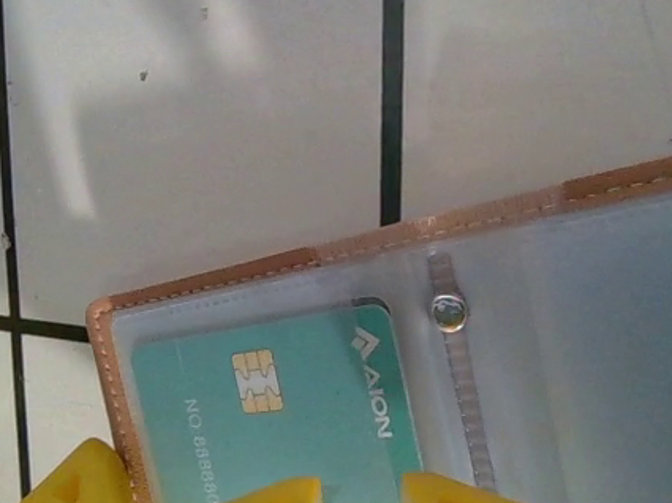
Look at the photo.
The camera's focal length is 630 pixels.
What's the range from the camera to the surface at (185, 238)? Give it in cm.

Estimated at 13.0cm.

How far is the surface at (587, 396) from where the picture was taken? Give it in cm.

I'd estimate 9.6cm.

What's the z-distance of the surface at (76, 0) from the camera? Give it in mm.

Depth: 138mm.

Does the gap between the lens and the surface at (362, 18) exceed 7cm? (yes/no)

yes

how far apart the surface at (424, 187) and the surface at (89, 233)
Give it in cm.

Around 7.9cm.

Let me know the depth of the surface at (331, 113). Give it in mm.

113mm, roughly.

